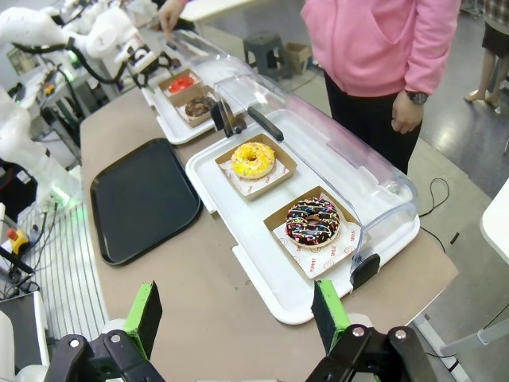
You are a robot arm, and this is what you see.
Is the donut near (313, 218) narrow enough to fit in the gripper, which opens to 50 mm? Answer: No.
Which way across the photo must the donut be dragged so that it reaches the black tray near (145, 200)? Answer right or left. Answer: Left.
